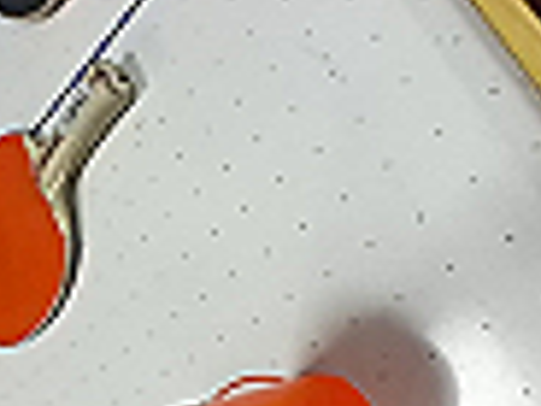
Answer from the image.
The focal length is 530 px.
Need to know the nearer one: the point at (26, 297) or the point at (355, 8).
Answer:
the point at (355, 8)
I need to know: is the point at (420, 314) over 500 mm from the camera? True or false?
Answer:
false
Depth of the point at (455, 8) from the viewer?
Answer:
207 mm
